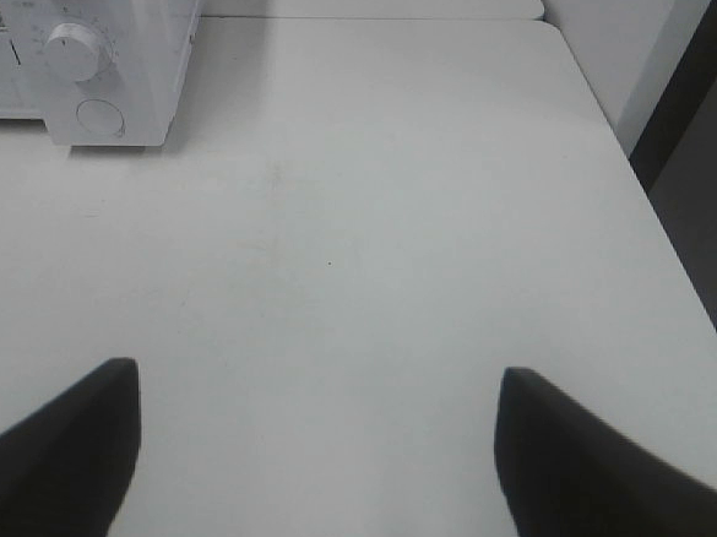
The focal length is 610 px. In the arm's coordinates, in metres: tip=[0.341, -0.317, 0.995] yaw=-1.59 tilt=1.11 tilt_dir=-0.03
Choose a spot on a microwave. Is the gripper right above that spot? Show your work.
Microwave: at (81, 53)
Spot straight below the gripper: below the image
Error right in the image: about -0.160 m
Error up in the image: about 0.330 m
Image right, in the arm's axes = (cos(yaw), sin(yaw)) = (cos(-1.59), sin(-1.59)) = (-0.019, -1.000)
Image up, in the arm's axes = (-sin(yaw), cos(yaw)) = (1.000, -0.019)
Move = error right * image right + error up * image up = -0.160 * (-0.019, -1.000) + 0.330 * (1.000, -0.019) = (0.333, 0.154) m
Goal = tip + move = (0.341, -0.317) + (0.333, 0.154) = (0.674, -0.163) m
Distance to move = sqrt(0.333^2 + 0.154^2) = 0.367 m
Lined up (within 0.02 m)? 0.367 >= 0.02, so no
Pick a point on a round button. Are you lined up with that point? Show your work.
Round button: at (99, 115)
Spot straight below the gripper: below the image
Error right in the image: about -0.166 m
Error up in the image: about 0.345 m
Image right, in the arm's axes = (cos(yaw), sin(yaw)) = (cos(-1.59), sin(-1.59)) = (-0.019, -1.000)
Image up, in the arm's axes = (-sin(yaw), cos(yaw)) = (1.000, -0.019)
Move = error right * image right + error up * image up = -0.166 * (-0.019, -1.000) + 0.345 * (1.000, -0.019) = (0.348, 0.159) m
Goal = tip + move = (0.341, -0.317) + (0.348, 0.159) = (0.689, -0.158) m
Distance to move = sqrt(0.348^2 + 0.159^2) = 0.383 m
Lined up (within 0.02 m)? 0.383 >= 0.02, so no
